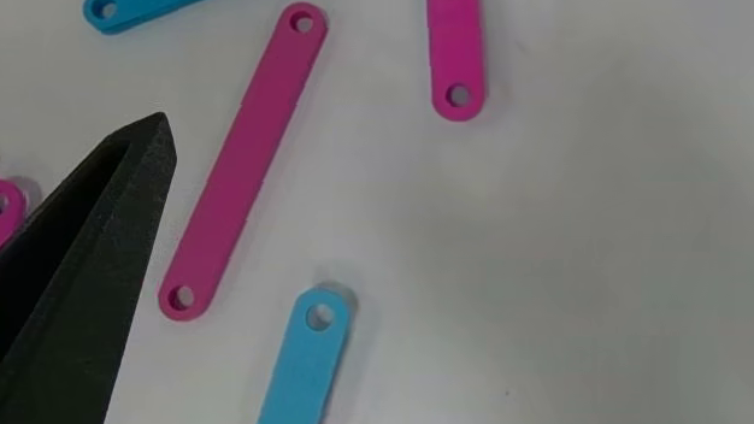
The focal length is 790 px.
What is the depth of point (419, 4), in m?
0.31
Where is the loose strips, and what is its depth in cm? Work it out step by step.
Location: (247, 158)
Opposite edges: (175, 319), (311, 5)
Span in pixels = √((311 - 175)² + (319 - 5)²) = 342 px
Physical span ≈ 12.8 cm
Depth = focal length · physical span / span in pixels = 790 · 12.8 / 342 = 29.6 cm
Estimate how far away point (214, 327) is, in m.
0.28
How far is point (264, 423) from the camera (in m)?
0.27
